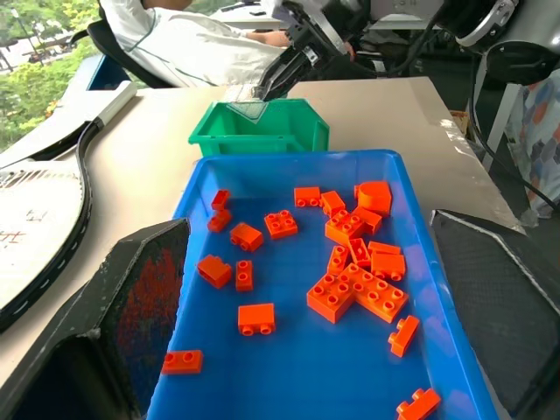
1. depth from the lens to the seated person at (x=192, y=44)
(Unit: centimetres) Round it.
Somewhere near 87 centimetres.
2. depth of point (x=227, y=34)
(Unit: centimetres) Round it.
Somewhere near 89 centimetres.
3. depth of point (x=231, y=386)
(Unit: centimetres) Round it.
Somewhere near 25 centimetres.
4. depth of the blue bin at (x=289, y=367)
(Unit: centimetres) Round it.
Somewhere near 26 centimetres.
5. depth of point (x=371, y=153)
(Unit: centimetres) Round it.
Somewhere near 37 centimetres.
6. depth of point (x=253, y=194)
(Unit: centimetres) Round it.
Somewhere near 41 centimetres.
